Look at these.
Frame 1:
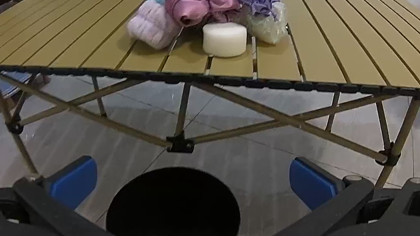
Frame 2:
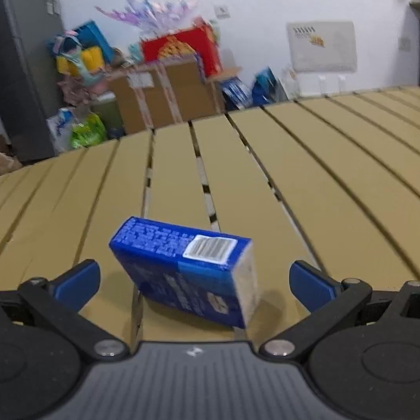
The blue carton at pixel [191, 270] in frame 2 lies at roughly 12.6 cm from the camera.
